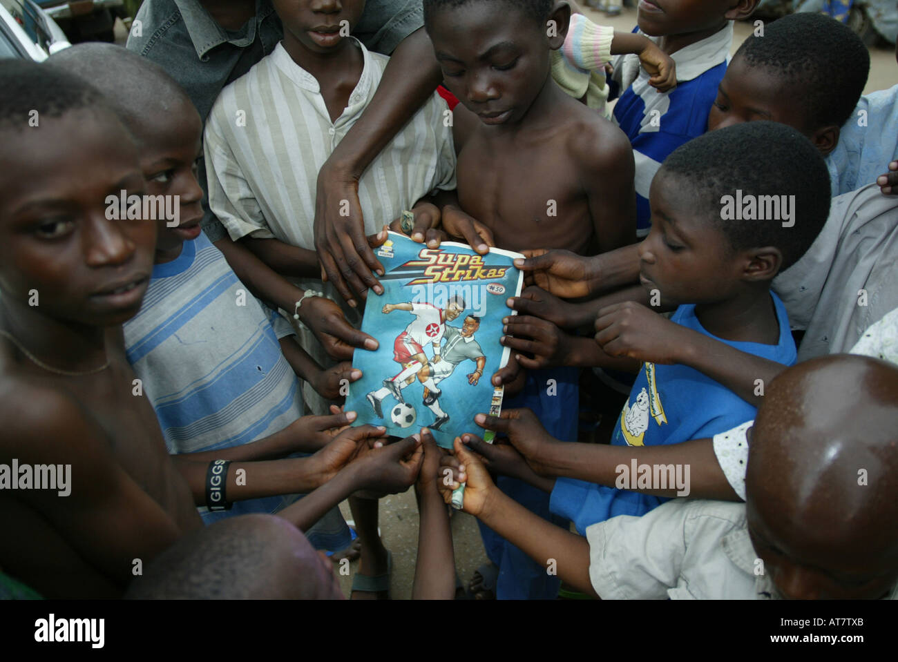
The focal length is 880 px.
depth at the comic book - 111.0 cm
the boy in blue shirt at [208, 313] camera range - 107.2 cm
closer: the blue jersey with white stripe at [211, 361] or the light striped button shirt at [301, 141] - The blue jersey with white stripe
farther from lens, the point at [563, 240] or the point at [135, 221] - The point at [563, 240]
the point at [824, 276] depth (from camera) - 116.1 cm
